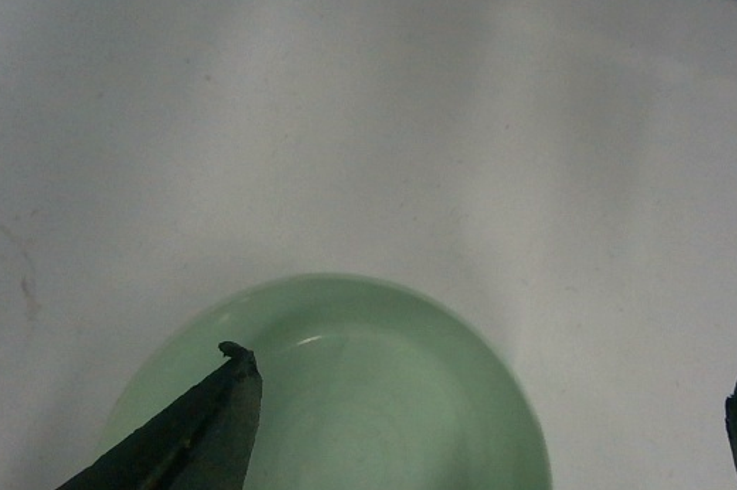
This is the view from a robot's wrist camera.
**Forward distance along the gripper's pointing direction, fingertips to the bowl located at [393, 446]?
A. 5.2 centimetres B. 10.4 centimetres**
A. 5.2 centimetres

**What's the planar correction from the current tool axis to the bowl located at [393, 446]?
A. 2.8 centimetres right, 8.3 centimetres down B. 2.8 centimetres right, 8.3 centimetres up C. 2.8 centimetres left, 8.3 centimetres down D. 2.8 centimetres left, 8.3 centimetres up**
C. 2.8 centimetres left, 8.3 centimetres down

